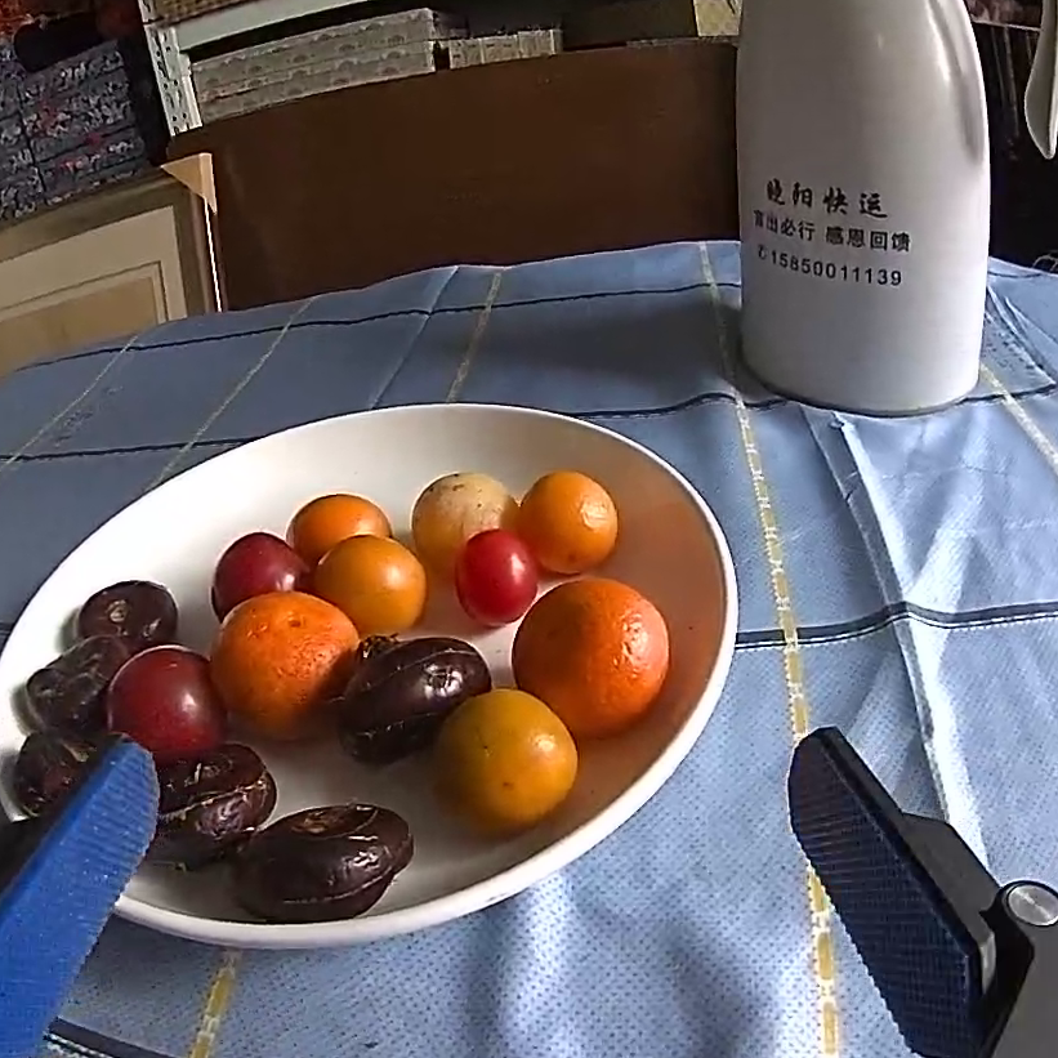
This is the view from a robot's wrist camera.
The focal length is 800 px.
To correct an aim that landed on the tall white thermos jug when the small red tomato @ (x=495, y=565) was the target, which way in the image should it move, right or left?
left
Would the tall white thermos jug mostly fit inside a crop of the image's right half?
yes
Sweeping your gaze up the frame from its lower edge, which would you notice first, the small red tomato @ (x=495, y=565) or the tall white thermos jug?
the small red tomato
